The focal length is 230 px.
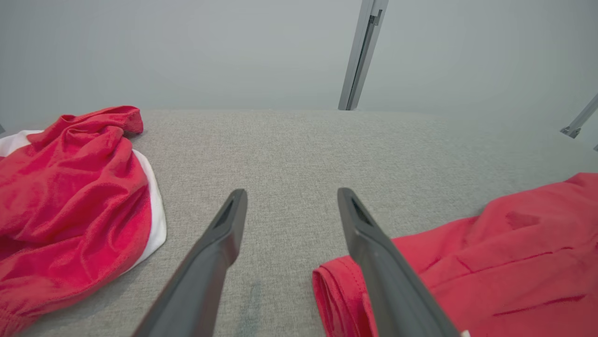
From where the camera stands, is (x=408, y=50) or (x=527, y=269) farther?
(x=408, y=50)

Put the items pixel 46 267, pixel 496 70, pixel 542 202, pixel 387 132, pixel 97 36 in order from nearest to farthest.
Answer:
pixel 46 267 → pixel 542 202 → pixel 387 132 → pixel 97 36 → pixel 496 70

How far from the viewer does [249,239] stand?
0.182 meters

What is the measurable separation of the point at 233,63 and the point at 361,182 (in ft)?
1.704

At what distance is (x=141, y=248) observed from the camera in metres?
0.152

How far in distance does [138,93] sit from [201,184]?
0.556m

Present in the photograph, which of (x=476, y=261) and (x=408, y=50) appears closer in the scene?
(x=476, y=261)

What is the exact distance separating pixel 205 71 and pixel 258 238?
566 millimetres

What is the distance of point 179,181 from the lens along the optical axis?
22.2 cm

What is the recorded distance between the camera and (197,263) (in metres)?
0.066

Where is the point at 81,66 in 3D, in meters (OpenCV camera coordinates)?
(-0.535, -0.278, 0.532)

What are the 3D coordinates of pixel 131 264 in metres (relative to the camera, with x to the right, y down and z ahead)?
(-0.112, 0.057, 0.148)

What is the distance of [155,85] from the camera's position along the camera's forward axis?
0.592 m

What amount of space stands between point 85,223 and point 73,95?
0.663 metres

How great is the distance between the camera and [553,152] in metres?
0.375

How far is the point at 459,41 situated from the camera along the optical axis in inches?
25.22

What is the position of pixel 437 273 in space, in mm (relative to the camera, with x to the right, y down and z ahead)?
(92, 62, 149)

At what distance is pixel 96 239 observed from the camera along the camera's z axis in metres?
0.143

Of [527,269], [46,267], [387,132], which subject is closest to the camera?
[46,267]

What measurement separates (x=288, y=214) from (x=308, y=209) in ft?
0.062

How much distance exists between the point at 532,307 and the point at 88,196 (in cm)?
31.5

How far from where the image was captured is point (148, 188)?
0.195 m
